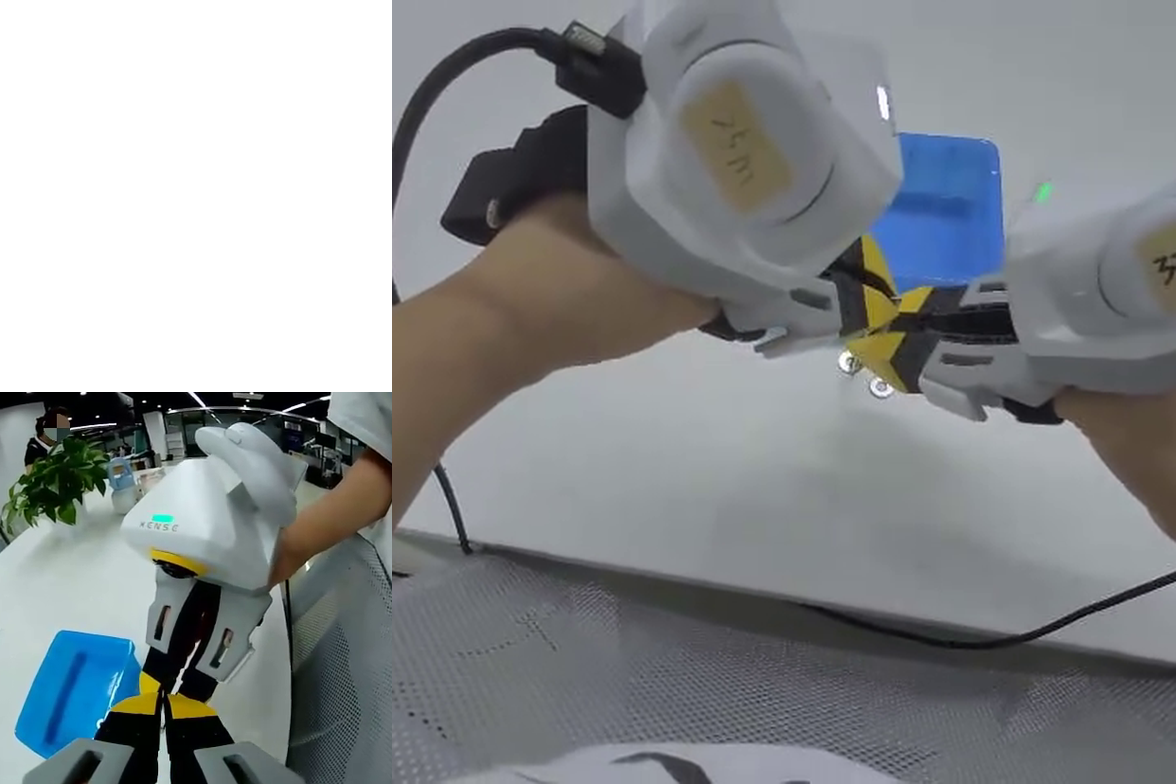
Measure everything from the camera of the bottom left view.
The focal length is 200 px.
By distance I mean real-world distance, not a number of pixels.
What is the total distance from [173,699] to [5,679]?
0.36m

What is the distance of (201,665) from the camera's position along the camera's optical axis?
126 mm

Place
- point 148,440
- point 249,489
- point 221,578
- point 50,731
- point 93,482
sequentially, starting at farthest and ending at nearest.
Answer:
point 148,440
point 93,482
point 50,731
point 221,578
point 249,489

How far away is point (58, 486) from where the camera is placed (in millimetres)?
360

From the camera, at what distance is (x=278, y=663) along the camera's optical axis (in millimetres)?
236

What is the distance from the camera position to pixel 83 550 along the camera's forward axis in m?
0.48

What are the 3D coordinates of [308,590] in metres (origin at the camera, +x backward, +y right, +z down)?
(-0.282, 0.179, 0.002)

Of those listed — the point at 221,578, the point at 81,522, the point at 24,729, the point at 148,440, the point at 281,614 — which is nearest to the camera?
the point at 221,578

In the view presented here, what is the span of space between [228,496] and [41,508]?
23.07 inches

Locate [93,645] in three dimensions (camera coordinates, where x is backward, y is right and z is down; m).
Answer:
(-0.231, -0.134, 0.076)

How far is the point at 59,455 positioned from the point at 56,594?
41.4cm

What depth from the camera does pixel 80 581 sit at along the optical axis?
38.6 centimetres

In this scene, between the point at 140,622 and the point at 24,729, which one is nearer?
the point at 24,729

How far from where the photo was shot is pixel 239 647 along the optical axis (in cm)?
11.8

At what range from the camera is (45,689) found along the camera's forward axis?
0.18m

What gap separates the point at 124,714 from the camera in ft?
0.23

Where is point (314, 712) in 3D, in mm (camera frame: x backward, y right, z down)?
(-176, 150, 144)

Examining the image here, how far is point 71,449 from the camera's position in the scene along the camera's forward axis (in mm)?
393

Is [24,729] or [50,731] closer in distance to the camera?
[24,729]

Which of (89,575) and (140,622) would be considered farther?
(89,575)

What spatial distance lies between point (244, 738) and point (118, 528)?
588 millimetres

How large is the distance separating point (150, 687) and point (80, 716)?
0.482ft

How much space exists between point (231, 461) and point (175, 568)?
5.2cm
